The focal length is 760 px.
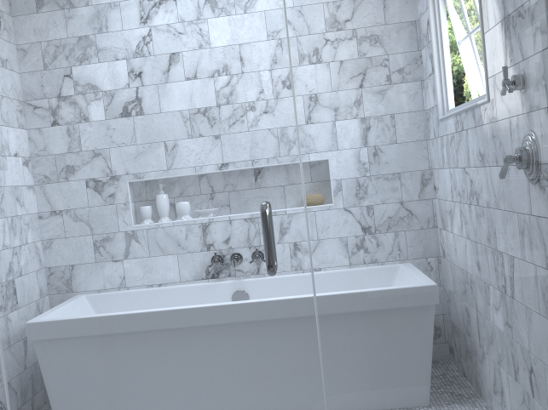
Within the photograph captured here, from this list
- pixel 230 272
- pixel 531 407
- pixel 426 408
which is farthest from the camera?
pixel 230 272

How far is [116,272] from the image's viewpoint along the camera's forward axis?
19.1 feet

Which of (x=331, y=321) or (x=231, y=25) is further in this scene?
(x=231, y=25)

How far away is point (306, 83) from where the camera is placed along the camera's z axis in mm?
6399

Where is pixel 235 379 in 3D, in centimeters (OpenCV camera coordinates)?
(-25, 113, 484)

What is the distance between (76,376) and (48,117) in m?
2.42

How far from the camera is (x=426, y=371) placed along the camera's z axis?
5.06m

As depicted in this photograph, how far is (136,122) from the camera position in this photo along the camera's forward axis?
6247 mm

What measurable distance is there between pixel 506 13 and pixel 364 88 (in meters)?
1.41

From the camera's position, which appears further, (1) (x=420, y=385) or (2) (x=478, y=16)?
(2) (x=478, y=16)

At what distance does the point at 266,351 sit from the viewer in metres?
4.91

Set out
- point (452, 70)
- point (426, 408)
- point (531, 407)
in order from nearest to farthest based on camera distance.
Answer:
point (531, 407) < point (426, 408) < point (452, 70)

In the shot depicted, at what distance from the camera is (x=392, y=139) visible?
630 centimetres

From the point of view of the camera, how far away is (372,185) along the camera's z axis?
6143 mm

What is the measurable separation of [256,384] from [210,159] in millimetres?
2032

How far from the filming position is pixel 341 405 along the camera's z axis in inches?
192

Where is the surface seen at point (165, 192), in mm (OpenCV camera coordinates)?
(-883, -101, 6127)

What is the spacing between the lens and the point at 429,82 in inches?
251

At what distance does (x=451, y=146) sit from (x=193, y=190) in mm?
2032

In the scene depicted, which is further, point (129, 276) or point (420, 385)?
point (129, 276)

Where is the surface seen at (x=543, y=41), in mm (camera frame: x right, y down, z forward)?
(1713, -1044, 5011)

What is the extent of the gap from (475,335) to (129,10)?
3.93m

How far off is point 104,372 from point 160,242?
131 cm
